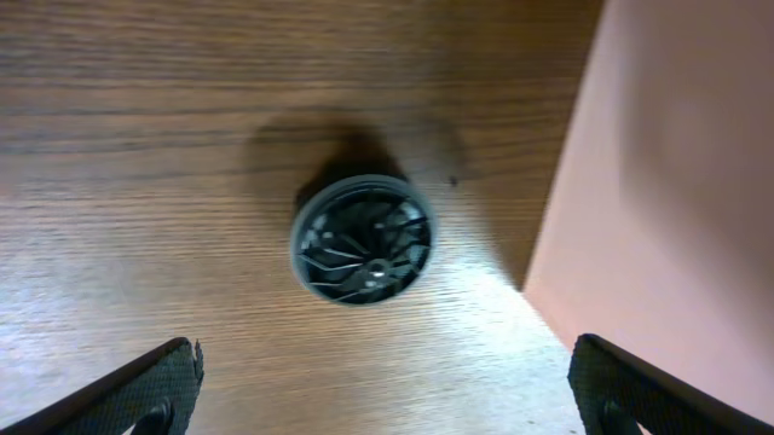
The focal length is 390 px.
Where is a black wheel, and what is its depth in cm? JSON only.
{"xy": [364, 227], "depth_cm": 13.6}
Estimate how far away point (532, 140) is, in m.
0.157
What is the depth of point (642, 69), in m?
0.128
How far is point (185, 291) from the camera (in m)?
0.151
